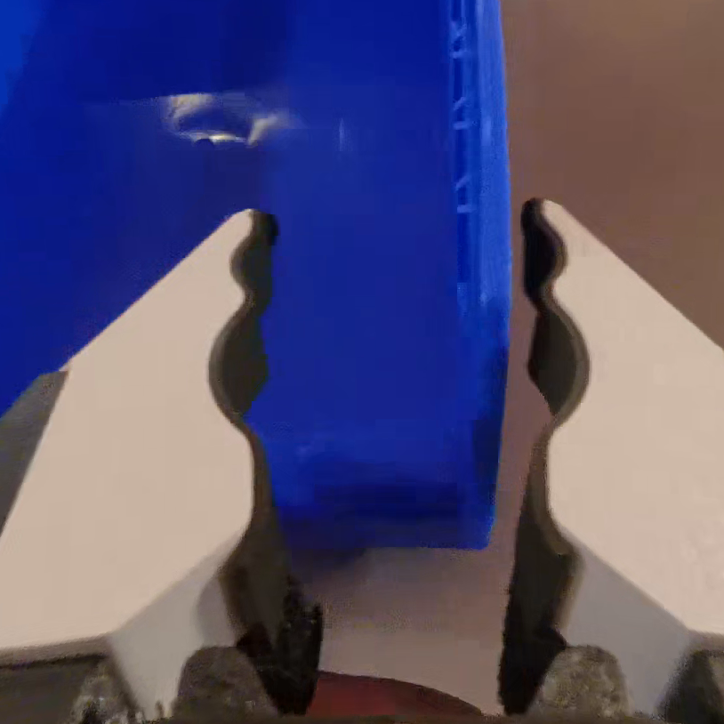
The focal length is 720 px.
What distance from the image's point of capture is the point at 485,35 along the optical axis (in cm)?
12.7

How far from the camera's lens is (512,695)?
17.1 cm

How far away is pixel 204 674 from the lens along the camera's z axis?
2.49 inches

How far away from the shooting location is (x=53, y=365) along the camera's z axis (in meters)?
0.235

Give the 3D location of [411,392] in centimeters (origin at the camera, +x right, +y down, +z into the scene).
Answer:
(1.5, 0.7, 20.8)

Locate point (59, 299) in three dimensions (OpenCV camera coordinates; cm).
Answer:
(-10.1, -2.3, 24.6)

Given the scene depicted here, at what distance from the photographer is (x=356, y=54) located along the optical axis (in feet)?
0.912

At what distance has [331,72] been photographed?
27.6 centimetres

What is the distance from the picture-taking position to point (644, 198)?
226mm

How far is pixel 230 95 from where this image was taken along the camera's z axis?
0.279 meters

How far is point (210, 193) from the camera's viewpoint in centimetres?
25.7
